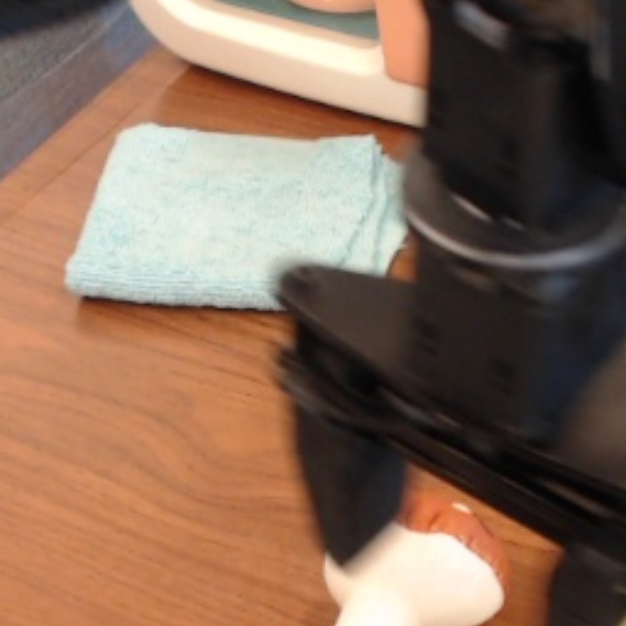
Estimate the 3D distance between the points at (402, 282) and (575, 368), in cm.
4.5
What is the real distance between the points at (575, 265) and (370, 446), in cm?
8.7
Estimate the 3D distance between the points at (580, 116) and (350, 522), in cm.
12.6
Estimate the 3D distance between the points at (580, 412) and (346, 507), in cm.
6.5
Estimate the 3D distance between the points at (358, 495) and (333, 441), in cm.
2.4
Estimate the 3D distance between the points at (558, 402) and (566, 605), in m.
0.04
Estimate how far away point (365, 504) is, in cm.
33.0
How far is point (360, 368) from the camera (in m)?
0.30
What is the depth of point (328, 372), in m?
0.30
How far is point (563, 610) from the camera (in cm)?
29.1
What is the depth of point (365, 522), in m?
0.33
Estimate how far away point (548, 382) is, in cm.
27.0
